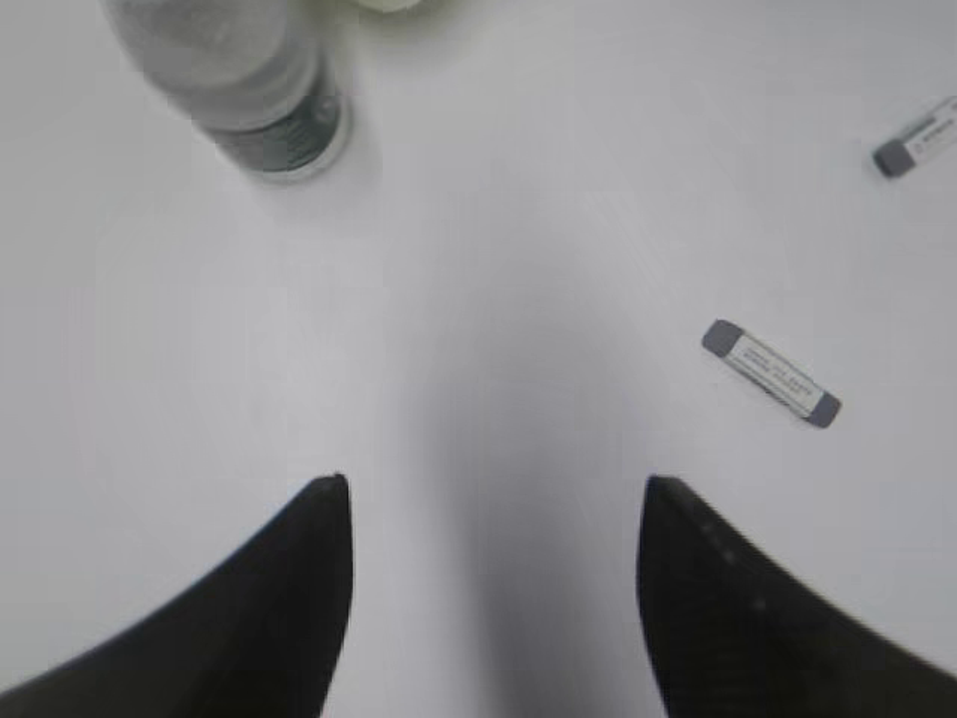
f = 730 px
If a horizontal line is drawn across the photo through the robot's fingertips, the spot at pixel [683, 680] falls below it.
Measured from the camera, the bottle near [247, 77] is 0.229 metres away.
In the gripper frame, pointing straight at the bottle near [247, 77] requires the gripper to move up.
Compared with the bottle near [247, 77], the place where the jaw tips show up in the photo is lower.
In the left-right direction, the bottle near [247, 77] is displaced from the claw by 0.075 metres to the left.
